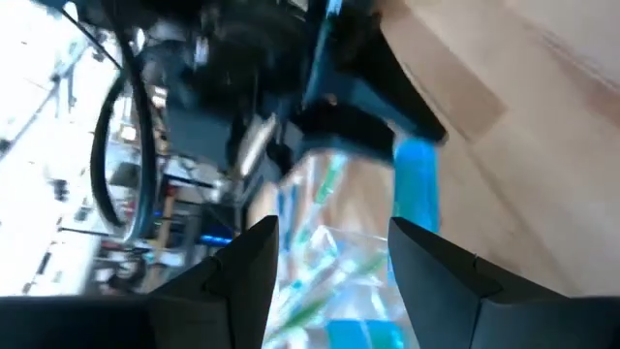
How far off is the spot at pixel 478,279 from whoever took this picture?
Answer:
6.2cm or so.
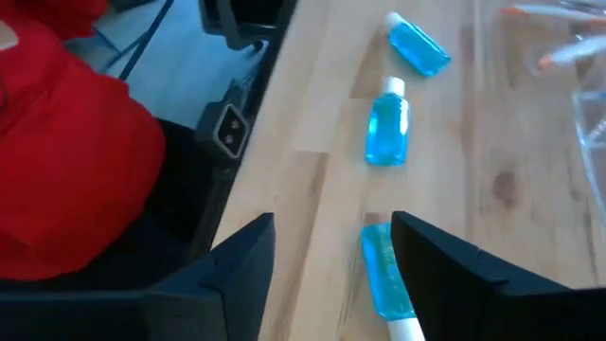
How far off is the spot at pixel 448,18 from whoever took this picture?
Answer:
35.1cm or so.
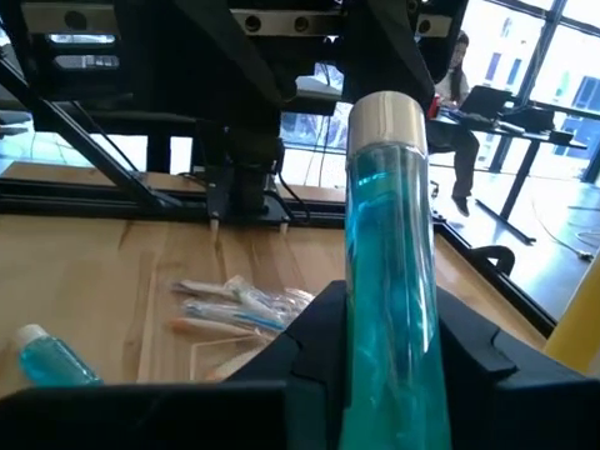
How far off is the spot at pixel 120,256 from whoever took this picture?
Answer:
52.0cm or so.
